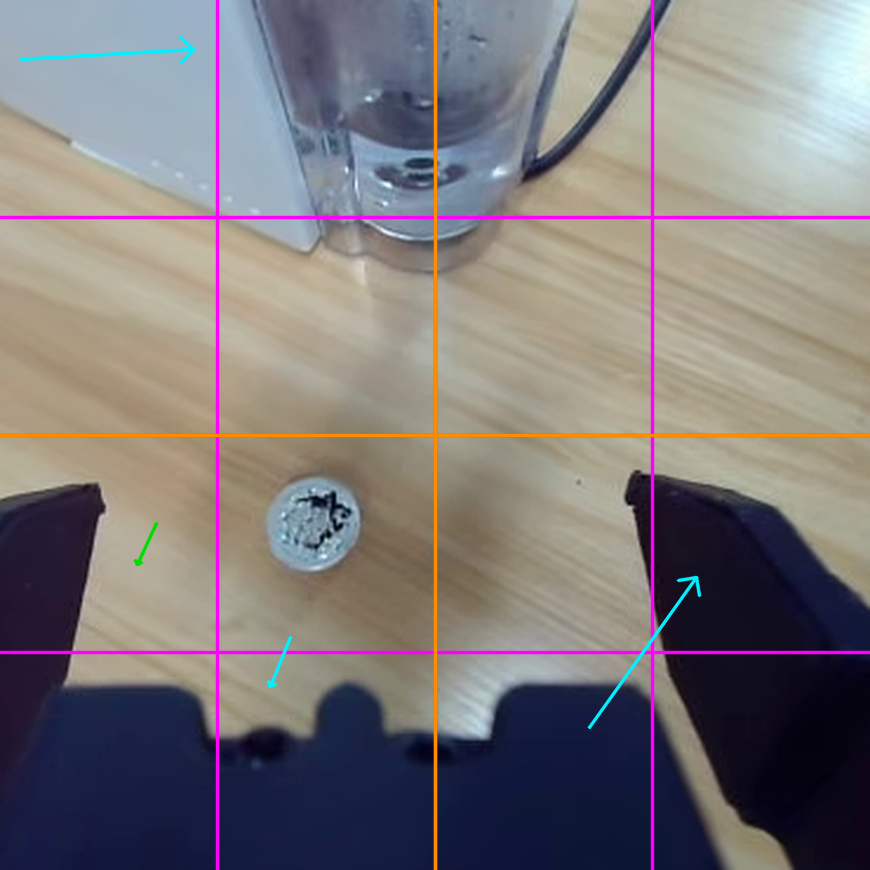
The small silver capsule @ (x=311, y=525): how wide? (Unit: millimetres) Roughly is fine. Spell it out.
thirty-five millimetres
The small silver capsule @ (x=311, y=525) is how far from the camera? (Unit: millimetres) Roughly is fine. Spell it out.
two hundred fifty-six millimetres
